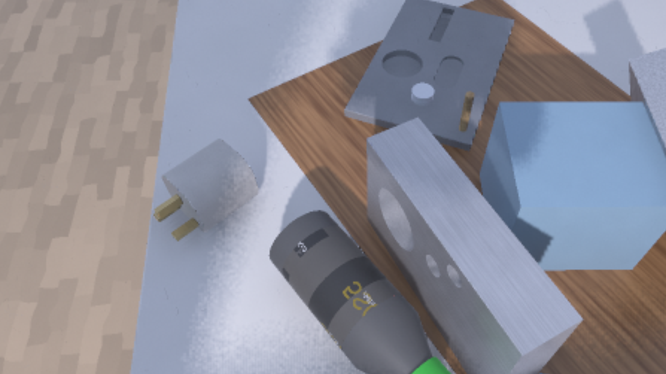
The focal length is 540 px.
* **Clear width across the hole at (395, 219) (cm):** 4.3 cm
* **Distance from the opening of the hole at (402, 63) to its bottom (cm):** 0.7 cm
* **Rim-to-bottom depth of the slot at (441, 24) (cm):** 0.6 cm
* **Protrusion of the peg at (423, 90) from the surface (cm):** 0.8 cm
